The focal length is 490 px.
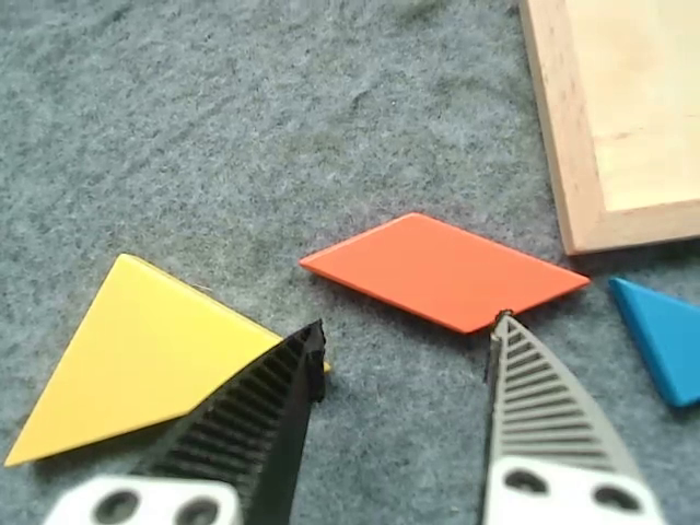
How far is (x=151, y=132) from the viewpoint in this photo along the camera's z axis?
15.1 centimetres

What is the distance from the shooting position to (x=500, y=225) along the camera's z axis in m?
0.136

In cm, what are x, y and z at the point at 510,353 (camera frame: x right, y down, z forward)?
(3.4, 1.9, 10.3)

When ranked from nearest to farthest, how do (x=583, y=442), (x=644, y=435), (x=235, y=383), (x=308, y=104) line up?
(x=583, y=442), (x=235, y=383), (x=644, y=435), (x=308, y=104)

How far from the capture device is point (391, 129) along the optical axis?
0.142 metres

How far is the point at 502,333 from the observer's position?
0.110 m

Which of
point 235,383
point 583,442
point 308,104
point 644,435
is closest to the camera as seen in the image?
point 583,442

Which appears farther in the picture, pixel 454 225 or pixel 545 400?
pixel 454 225

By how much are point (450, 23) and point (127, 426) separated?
14.4 cm

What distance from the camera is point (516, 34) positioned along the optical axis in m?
0.141

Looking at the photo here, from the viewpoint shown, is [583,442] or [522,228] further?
[522,228]

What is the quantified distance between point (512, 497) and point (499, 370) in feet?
0.108

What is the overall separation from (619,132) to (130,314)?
0.461ft

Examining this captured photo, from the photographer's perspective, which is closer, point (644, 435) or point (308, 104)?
point (644, 435)

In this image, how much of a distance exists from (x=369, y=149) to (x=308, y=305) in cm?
4.8

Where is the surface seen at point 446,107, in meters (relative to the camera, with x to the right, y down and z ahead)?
(0.028, -0.044, 0.141)

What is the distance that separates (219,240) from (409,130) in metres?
0.064

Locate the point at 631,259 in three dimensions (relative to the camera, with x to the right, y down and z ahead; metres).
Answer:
(0.074, 0.000, 0.131)

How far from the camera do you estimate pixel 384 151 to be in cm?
14.2

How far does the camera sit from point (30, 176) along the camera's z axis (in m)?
0.155

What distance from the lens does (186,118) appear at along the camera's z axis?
5.92 inches

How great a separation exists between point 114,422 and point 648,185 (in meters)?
0.154

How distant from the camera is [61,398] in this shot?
0.134m
